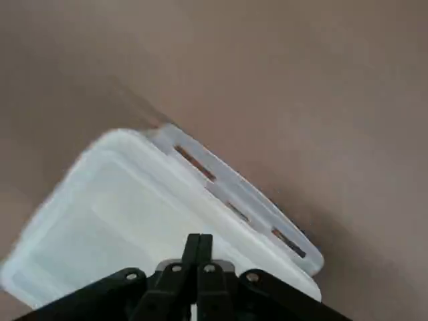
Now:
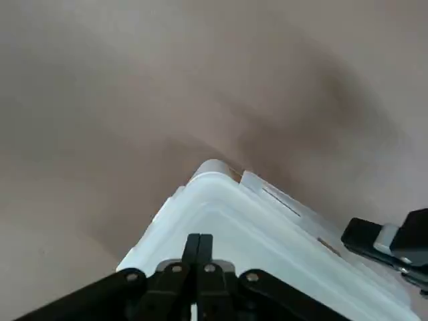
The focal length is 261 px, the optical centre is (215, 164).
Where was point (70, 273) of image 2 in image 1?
[16, 232]
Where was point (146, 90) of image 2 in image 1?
[96, 57]
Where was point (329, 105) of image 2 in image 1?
[273, 86]
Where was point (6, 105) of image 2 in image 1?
out of view
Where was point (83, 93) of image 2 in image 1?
[34, 54]
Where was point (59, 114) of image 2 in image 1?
[9, 73]
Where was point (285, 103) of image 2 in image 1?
[230, 80]
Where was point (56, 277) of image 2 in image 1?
[1, 235]
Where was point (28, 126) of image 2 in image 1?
out of view
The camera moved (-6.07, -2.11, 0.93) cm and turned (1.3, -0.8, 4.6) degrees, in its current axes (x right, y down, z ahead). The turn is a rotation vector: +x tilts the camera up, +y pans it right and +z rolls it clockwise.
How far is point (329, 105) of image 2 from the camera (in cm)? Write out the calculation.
Match in image 1: (273, 86)
Lens distortion: small
Without the rotation = (273, 86) rotated by (-1.3, 0.8, -4.6) degrees = (270, 88)
Parallax in x = 270 - 329 = -59 px
Pixels from centre = 270 - 215 = 55 px
Depth = (focal length * move right - pixels from centre * move ahead) / parallax = (261 * (-6.07) - 55 * 0.93) / (-59) = (-1584.27 - 51.15) / (-59) = -1635.42 / (-59) = 27.7 cm
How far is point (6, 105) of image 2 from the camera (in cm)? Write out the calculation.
Match in image 1: out of view, so can't triangulate
Depth ~ 27.6 cm
